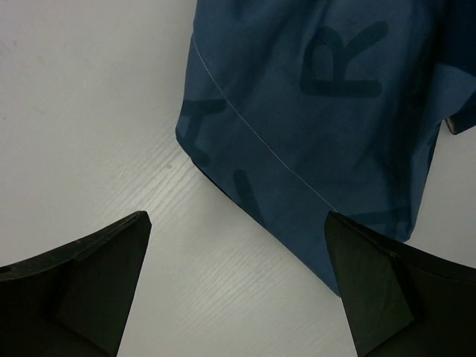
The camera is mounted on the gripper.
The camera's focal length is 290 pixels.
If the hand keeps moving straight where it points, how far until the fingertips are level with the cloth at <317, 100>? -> roughly 98 millimetres
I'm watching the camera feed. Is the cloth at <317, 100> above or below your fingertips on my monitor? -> above
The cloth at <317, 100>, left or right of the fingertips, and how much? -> right by 59 millimetres
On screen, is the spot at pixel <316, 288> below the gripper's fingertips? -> yes
